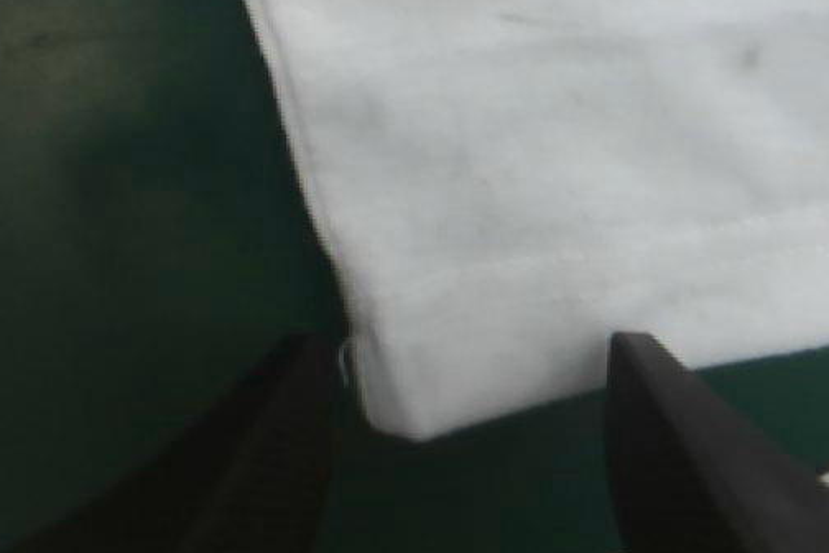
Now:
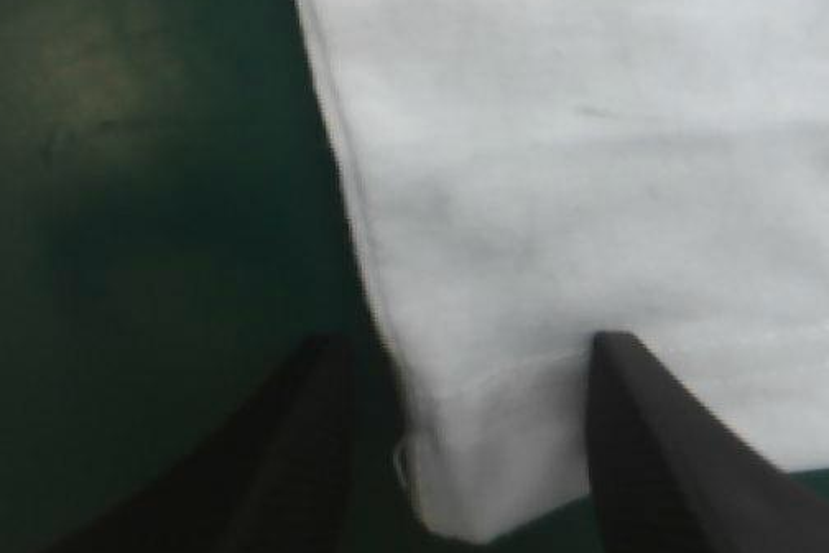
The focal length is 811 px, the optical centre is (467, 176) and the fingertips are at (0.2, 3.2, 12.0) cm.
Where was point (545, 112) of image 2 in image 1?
[468, 19]
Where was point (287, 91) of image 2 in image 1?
[217, 0]
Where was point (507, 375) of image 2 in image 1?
[446, 279]
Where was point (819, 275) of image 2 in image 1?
[738, 175]
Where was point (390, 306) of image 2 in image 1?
[328, 210]
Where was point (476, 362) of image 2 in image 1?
[414, 266]
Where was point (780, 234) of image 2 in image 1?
[697, 135]
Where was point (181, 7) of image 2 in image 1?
out of view
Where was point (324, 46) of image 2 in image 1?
out of view
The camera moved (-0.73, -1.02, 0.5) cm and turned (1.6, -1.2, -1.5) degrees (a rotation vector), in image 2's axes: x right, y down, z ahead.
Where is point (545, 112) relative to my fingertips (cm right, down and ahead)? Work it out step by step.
Same point in image 1: (468, 19)
Lens distortion: small
Without the rotation = (468, 19) rotated by (-1.6, 1.2, 1.5) degrees = (489, 43)
Parallax in y = 43 - 112 = -69 px
Pixels from centre = 43 - 176 = -133 px
Depth = (focal length * move down - pixels from centre * move ahead) / parallax = (811 * (-1.02) - (-133) * 0.5) / (-69) = (-827.22 - (-66.5)) / (-69) = -760.72 / (-69) = 11.0 cm
Right of the camera = (x - centre x) * depth / focal length = (545 - 467) * 11.0 / 811 = 1.1 cm
Down from the camera = (y - centre y) * depth / focal length = (112 - 176) * 11.0 / 811 = -0.9 cm
From the fingertips = (right, down, depth) - fingertips = (1.1, -0.9, 11.0) - (0.2, 3.2, 12.0) = (0.9, -4.1, -1.0) cm
If I closed now, would that point be between the fingertips? no
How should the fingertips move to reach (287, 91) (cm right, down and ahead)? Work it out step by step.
Same point in image 1: (217, 0)
Lens distortion: small
Without the rotation = (217, 0) rotated by (-1.6, 1.2, 1.5) degrees = (241, 18)
Parallax in y = 18 - 91 = -73 px
Pixels from centre = 18 - 176 = -158 px
Depth = (focal length * move down - pixels from centre * move ahead) / parallax = (811 * (-1.02) - (-158) * 0.5) / (-73) = (-827.22 - (-79)) / (-73) = -748.22 / (-73) = 10.2 cm
Right of the camera = (x - centre x) * depth / focal length = (287 - 467) * 10.2 / 811 = -2.3 cm
Down from the camera = (y - centre y) * depth / focal length = (91 - 176) * 10.2 / 811 = -1.1 cm
From the fingertips = (right, down, depth) - fingertips = (-2.3, -1.1, 10.2) - (0.2, 3.2, 12.0) = (-2.5, -4.3, -1.8) cm
If I closed now, would that point be between the fingertips? no
